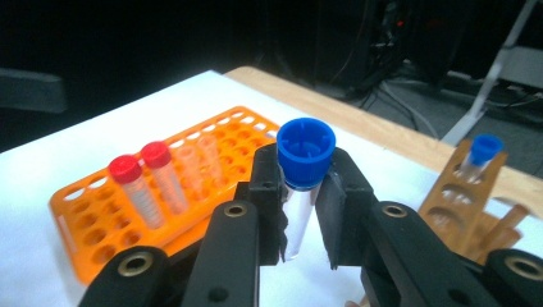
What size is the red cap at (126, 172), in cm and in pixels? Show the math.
Real size ≈ 1.9 cm
Edges: (119, 158), (131, 181)
Apparent size = sqrt((131 - 119)^2 + (181 - 158)^2) = 26 px
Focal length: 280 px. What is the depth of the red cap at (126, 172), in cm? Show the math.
Depth = focal length * real size / apparent size = 280 * 1.9 / 26 = 20.5 cm
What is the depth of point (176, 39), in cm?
116.4
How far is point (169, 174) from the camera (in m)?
0.216
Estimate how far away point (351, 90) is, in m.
1.657
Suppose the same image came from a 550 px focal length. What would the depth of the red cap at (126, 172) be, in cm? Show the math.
Depth = focal length * real size / apparent size = 550 * 1.9 / 26 = 40.2 cm
